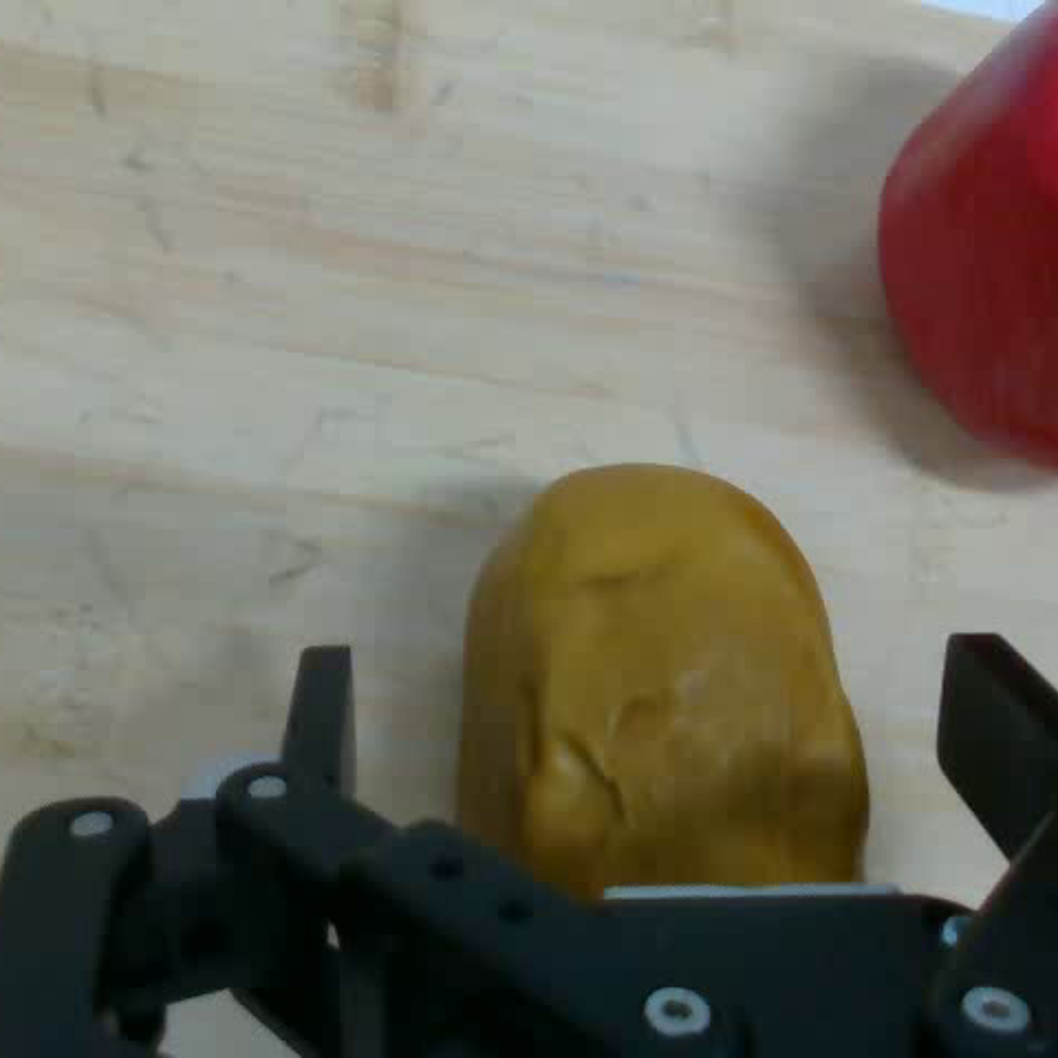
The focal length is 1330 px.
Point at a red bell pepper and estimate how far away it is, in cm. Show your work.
Location: (1026, 265)
Opposite edges: (1005, 42), (1005, 448)
Span in the image = 448 - 42 = 406 px
Physical span: about 6.5 cm
Distance from the camera = focal length * physical span / span in the image = 1330 * 6.5 / 406 = 21.3 cm
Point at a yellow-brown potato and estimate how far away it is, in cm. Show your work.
Location: (668, 675)
Opposite edges: (464, 691), (836, 666)
Span in the image = sqrt((836 - 464)^2 + (691 - 666)^2) = 373 px
Physical span: about 5.1 cm
Distance from the camera = focal length * physical span / span in the image = 1330 * 5.1 / 373 = 18.2 cm
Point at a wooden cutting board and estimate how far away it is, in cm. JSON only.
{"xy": [51, 331], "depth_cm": 22.1}
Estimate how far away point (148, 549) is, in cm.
21.1
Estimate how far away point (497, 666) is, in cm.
18.1
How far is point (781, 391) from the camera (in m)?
0.235
